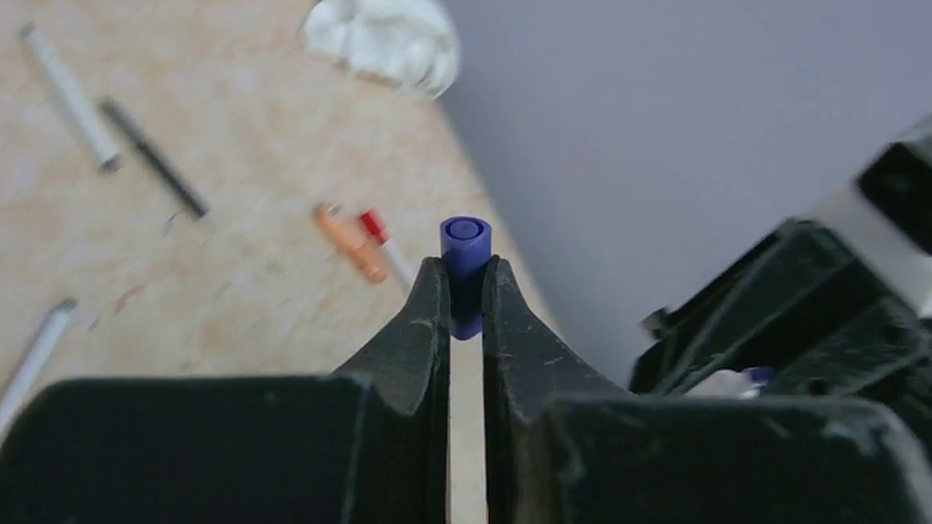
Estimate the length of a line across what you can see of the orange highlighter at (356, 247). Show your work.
True size ≈ 8.7 cm
Opposite edges: (320, 205), (384, 279)
Size in the image = √((384 − 320)² + (279 − 205)²) = 98 px
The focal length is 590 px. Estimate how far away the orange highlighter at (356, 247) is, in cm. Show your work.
Depth = focal length × true size ÷ size in the image = 590 × 8.7 ÷ 98 = 52.4 cm
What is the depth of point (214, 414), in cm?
3.4
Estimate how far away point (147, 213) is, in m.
0.397
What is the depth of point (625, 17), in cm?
72.2
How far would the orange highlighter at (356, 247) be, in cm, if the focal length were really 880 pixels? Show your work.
Depth = focal length × true size ÷ size in the image = 880 × 8.7 ÷ 98 = 78.1 cm
